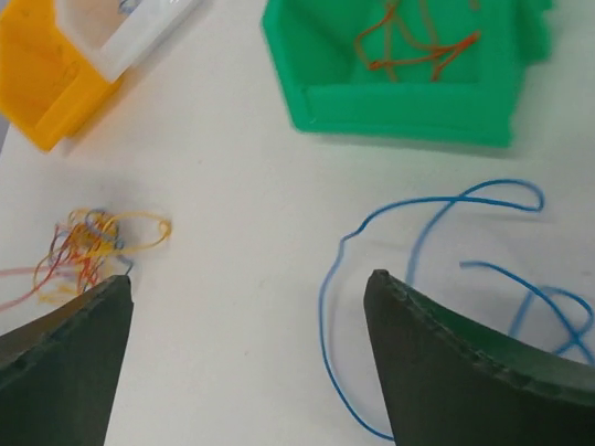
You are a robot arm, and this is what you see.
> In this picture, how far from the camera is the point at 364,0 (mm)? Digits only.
299
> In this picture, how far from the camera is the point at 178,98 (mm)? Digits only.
418
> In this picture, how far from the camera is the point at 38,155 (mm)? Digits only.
562
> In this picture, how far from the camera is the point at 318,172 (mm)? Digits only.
311
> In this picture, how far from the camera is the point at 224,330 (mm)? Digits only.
328
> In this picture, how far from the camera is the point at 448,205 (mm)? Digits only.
258
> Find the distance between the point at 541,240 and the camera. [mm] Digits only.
230
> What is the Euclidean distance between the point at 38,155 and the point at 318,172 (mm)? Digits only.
422
